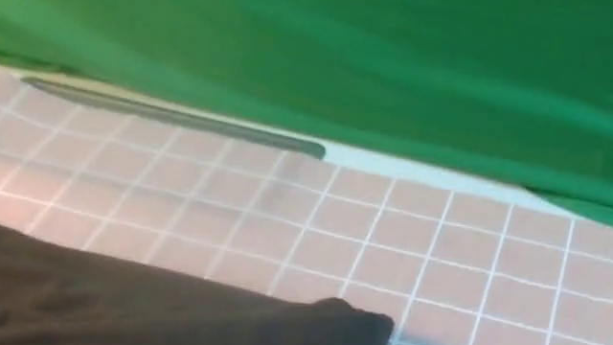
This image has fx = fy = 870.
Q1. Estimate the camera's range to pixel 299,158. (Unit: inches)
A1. ~28.8 in.

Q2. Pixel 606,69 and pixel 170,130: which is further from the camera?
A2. Pixel 170,130.

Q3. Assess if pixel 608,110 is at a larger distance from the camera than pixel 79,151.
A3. No.

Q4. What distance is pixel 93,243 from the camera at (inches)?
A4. ~26.3 in.

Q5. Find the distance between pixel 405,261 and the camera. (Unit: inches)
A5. ~25.0 in.

